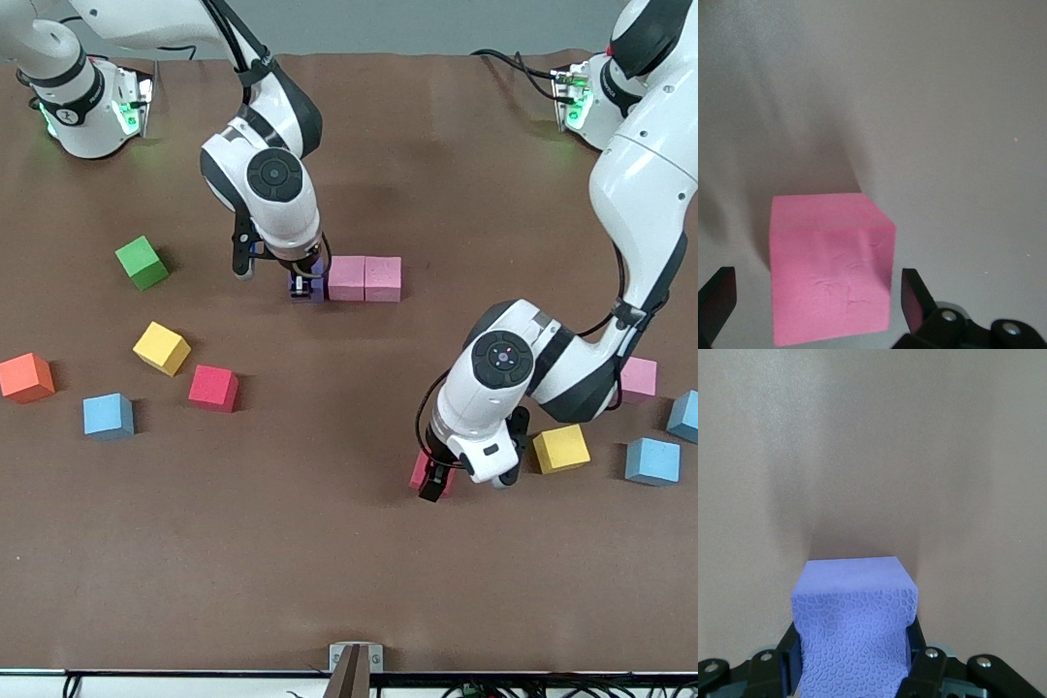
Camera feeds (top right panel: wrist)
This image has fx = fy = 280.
Input: fingertips to the red foam cube at <828, 286> under 6.2 cm?
Output: Yes.
